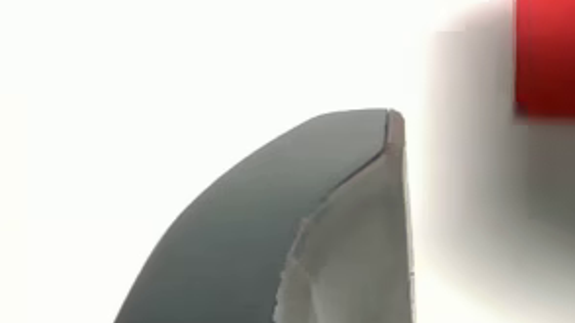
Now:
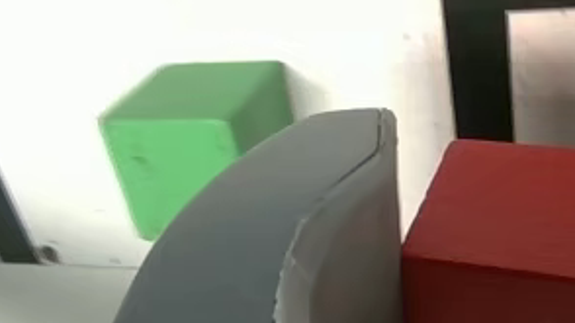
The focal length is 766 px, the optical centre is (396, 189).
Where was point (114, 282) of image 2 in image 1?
out of view
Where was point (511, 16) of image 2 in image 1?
out of view
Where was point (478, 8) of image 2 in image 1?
out of view
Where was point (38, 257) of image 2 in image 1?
out of view
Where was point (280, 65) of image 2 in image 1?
out of view
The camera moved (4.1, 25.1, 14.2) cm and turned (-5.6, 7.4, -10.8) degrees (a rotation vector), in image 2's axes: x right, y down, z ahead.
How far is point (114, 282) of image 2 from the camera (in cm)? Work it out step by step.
Same point in image 1: out of view, so can't triangulate
Estimated depth ≈ 29.6 cm
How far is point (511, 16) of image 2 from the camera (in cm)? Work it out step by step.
Same point in image 1: out of view, so can't triangulate
Estimated depth ≈ 20.8 cm
